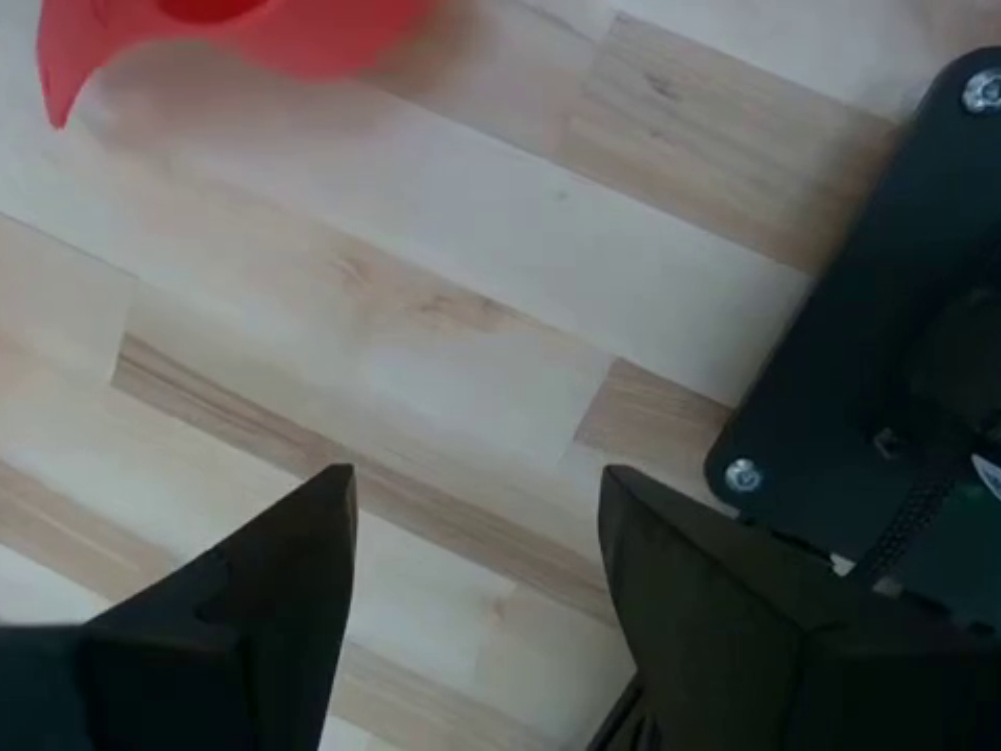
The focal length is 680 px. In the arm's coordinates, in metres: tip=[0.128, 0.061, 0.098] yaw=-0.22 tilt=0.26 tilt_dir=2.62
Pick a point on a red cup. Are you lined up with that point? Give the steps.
Red cup: pixel (305, 51)
Going straight down, the gripper lands at: (540, 344)
Gap right in the picture ≈ -0.067 m
Gap up in the picture ≈ 0.084 m
Picture right, in the arm's axes = (cos(yaw), sin(yaw)) = (cos(-0.22), sin(-0.22)) = (0.976, -0.218)
Picture up, in the arm's axes = (-sin(yaw), cos(yaw)) = (0.218, 0.976)
Move = gap right · picture right + gap up · picture up = -0.067 · (0.976, -0.218) + 0.084 · (0.218, 0.976) = (-0.047, 0.097) m
Goal = tip + move = (0.128, 0.061) + (-0.047, 0.097) = (0.081, 0.158) m
Distance to move = √((-0.047)² + 0.097²) = 0.108 m
Lined up (within 0.02 m)? 0.108 ≥ 0.02, so no
